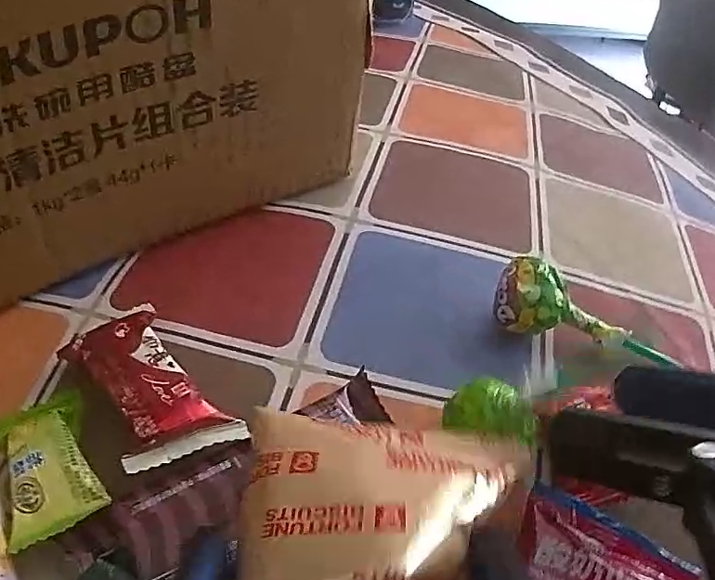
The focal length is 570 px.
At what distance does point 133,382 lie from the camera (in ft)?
0.47

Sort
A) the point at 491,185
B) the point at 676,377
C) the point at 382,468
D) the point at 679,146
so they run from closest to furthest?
the point at 382,468 → the point at 676,377 → the point at 491,185 → the point at 679,146

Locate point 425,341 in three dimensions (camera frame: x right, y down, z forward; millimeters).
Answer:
(22, 16, 184)

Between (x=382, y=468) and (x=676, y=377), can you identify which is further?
(x=676, y=377)

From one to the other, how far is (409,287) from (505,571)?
125mm

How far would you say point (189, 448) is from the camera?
13.6 cm

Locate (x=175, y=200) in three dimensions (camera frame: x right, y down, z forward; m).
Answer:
(-0.065, -0.034, 0.198)

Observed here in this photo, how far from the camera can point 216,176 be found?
0.20 m

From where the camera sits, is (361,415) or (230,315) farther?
(230,315)

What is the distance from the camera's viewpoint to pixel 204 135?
186mm

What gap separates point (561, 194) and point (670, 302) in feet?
0.24

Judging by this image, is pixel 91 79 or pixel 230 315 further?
pixel 230 315

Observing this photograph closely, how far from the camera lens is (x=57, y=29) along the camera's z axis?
0.13 m

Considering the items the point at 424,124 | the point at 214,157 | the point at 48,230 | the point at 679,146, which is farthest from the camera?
the point at 679,146

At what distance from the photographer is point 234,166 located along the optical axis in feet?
0.67

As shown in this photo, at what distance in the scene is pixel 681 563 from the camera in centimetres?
12.4

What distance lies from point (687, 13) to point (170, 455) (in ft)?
4.67

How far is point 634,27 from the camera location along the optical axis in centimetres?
265.3

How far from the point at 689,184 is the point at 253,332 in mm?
262

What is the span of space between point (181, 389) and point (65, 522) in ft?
0.15

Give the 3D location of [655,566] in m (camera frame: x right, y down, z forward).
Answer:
(0.079, 0.068, 0.121)

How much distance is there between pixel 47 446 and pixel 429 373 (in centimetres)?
11.4

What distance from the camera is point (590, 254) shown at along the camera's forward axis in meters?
0.23
